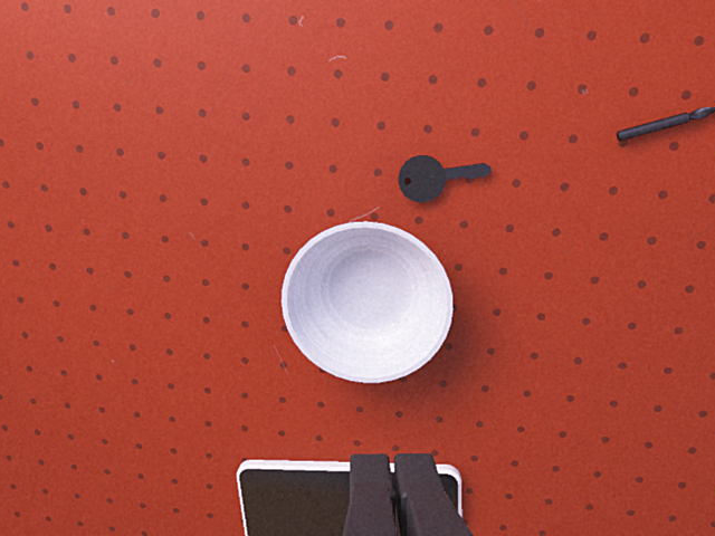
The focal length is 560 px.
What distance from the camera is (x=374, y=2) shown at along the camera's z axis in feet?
0.966

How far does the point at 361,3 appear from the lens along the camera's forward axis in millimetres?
295

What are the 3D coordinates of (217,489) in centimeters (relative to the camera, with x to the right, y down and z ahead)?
(-10.1, 16.0, 40.1)

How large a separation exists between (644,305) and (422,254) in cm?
13.4

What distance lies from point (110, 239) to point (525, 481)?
12.27 inches

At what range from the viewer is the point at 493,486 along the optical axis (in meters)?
0.374

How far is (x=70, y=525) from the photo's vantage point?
0.427 m

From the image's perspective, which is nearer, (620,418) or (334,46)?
(334,46)

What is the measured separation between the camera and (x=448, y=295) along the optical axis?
0.307 metres

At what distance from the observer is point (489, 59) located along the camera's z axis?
0.297 metres

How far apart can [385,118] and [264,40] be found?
0.260ft

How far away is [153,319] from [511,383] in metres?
0.233

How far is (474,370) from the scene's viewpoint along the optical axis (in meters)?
0.351

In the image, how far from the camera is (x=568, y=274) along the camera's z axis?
326 mm

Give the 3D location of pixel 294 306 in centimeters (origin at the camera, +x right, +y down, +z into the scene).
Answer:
(-3.7, 2.2, 32.6)
